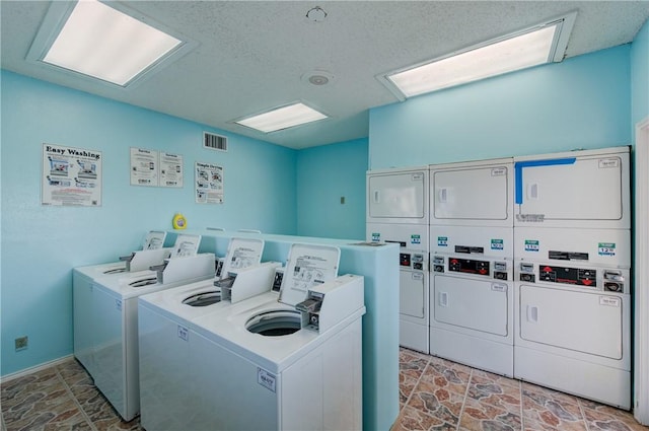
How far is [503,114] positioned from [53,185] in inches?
168

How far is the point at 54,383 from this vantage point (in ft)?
7.57

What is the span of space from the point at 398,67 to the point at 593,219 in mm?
1915

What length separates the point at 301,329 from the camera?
52.8 inches

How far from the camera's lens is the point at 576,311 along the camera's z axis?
208 centimetres

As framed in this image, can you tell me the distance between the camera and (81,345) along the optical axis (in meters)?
2.50

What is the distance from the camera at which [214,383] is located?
1.29m

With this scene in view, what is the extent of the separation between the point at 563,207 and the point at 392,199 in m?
1.40

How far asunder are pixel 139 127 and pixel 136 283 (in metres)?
1.95

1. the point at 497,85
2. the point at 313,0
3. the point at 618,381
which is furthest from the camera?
the point at 497,85

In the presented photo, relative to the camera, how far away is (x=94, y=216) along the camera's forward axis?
2.82 metres

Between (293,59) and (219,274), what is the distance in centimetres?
194

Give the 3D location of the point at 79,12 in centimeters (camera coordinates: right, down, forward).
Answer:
(-158, -131, 176)

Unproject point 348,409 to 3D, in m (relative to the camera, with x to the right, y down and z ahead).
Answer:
(0.13, 1.04, 1.47)

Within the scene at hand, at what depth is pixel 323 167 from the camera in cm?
502

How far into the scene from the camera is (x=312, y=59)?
2225mm

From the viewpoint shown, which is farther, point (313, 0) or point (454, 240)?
point (454, 240)

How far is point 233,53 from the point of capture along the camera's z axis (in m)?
2.15

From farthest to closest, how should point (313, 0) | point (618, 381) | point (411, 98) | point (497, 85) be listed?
point (411, 98) → point (497, 85) → point (618, 381) → point (313, 0)

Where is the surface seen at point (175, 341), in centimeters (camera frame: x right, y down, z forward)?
(-82, 69, 150)

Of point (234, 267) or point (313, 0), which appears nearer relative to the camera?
point (313, 0)

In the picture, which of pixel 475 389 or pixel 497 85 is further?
pixel 497 85

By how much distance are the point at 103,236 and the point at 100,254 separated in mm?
181
